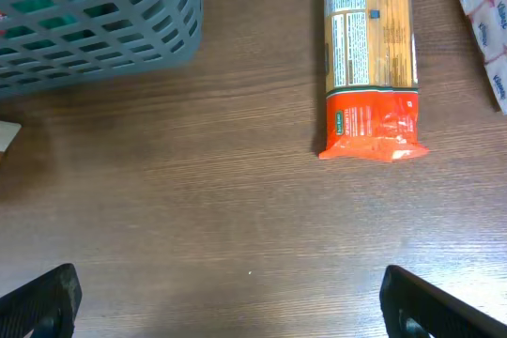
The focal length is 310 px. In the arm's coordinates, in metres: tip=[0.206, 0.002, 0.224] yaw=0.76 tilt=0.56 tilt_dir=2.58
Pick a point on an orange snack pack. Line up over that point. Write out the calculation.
Orange snack pack: pixel (370, 41)
Spot straight below the gripper: (265, 226)
Gap right in the picture: about 0.106 m
Gap up in the picture: about 0.184 m
Picture right, in the arm's axes = (cos(yaw), sin(yaw)) = (cos(0.76), sin(0.76)) = (0.725, 0.689)
Picture up, in the arm's axes = (-sin(yaw), cos(yaw)) = (-0.689, 0.725)
Move = gap right * picture right + gap up * picture up = 0.106 * (0.725, 0.689) + 0.184 * (-0.689, 0.725) = (-0.050, 0.206) m
New position = tip + move = (0.206, 0.002) + (-0.050, 0.206) = (0.156, 0.208) m
Distance to move = sqrt((-0.050)^2 + 0.206^2) = 0.212 m
Already lined up (within 0.02 m)? 0.212 >= 0.02, so no
